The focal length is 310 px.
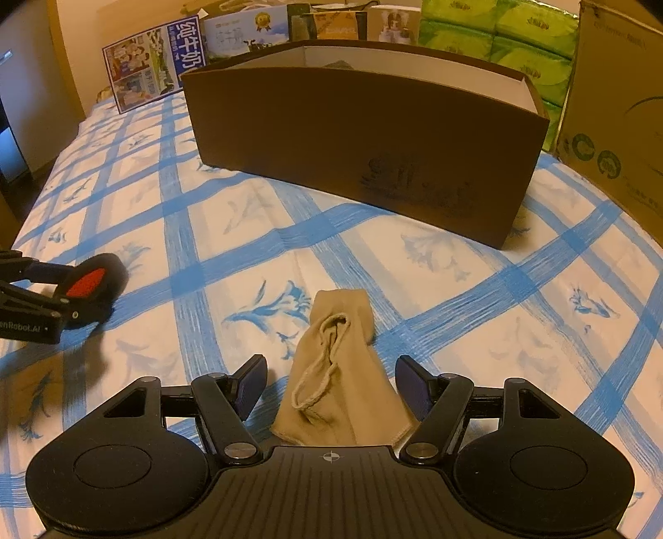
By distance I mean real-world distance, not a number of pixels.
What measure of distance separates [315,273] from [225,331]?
0.073m

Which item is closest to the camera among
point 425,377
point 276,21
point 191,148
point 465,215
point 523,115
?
point 425,377

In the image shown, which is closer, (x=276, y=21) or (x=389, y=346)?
(x=389, y=346)

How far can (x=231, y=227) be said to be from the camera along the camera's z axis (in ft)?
0.832

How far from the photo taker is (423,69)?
337 millimetres

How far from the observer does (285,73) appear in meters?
0.202

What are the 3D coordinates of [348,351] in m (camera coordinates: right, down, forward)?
(0.008, 0.031, 0.145)

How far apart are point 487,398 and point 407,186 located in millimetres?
186

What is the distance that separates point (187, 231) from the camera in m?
0.254

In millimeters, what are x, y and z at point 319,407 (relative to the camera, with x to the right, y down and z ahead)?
(-5, 54, 132)

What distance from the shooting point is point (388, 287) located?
20.6 cm

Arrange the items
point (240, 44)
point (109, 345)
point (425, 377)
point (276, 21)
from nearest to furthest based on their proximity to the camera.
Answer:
point (425, 377) → point (109, 345) → point (276, 21) → point (240, 44)

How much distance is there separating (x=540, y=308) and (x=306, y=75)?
246 millimetres

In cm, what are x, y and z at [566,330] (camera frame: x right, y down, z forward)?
(16.9, 3.2, 17.4)

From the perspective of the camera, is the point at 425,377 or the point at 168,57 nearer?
the point at 425,377

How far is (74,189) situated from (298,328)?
452mm

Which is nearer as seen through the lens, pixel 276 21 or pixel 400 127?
pixel 400 127

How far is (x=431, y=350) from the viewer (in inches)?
6.89

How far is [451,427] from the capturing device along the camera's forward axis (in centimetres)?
6.5

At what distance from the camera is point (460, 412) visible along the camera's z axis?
0.236 feet

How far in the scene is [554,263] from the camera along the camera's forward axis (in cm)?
21.4

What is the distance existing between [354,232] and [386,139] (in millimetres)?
76

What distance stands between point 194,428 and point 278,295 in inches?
3.99
